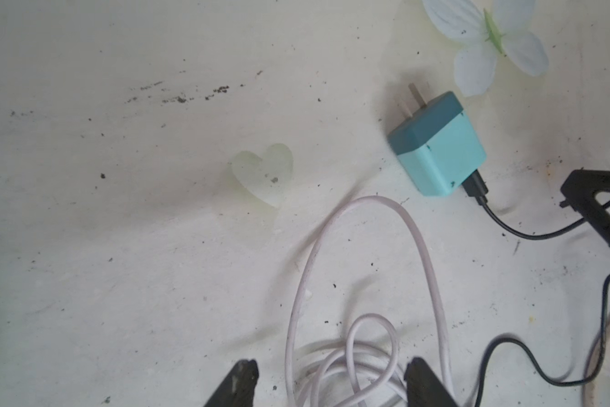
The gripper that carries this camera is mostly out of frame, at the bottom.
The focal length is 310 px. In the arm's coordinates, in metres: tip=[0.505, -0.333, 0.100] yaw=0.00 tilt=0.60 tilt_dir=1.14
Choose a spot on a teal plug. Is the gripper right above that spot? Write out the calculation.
Teal plug: pixel (435, 142)
Where the gripper would land: (288, 313)
Offset right in the picture ~ 0.076 m
Offset up in the picture ~ 0.089 m
Picture right, in the arm's axes = (cos(yaw), sin(yaw)) = (cos(0.00), sin(0.00)) = (1.000, 0.000)
Picture up, in the arm's axes = (-sin(yaw), cos(yaw)) = (0.000, 1.000)
Move = offset right * picture right + offset up * picture up = 0.076 * (1.000, 0.000) + 0.089 * (0.000, 1.000) = (0.076, 0.089) m
Goal = tip + move = (0.505, -0.333) + (0.076, 0.089) = (0.581, -0.244) m
Distance to move = sqrt(0.076**2 + 0.089**2) = 0.117 m
Lined up (within 0.02 m)? 0.117 >= 0.02, so no
